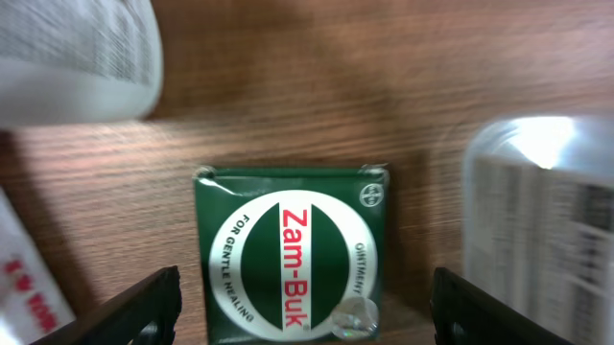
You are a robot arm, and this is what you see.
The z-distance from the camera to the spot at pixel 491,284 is 11.0 centimeters.
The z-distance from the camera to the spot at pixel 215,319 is 10.5 centimeters.
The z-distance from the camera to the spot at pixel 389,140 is 12.4 centimeters.
